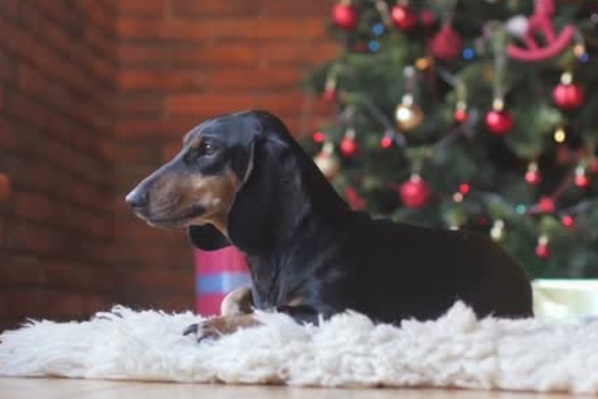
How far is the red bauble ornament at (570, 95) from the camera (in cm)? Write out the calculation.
Endpoints: (552, 96), (584, 95)
Physical span ≈ 7.7 cm
Apparent span = √((584 − 552)² + (96 − 95)²) = 32 px
Focal length ≈ 1260 px
Distance = focal length × physical span ÷ apparent span = 1260 × 7.7 ÷ 32 = 303.2 cm
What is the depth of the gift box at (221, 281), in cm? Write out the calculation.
Endpoints: (216, 250), (216, 314)
Physical span ≈ 11.8 cm
Apparent span = 314 − 250 = 64 px
Distance = focal length × physical span ÷ apparent span = 1260 × 11.8 ÷ 64 = 232.3 cm
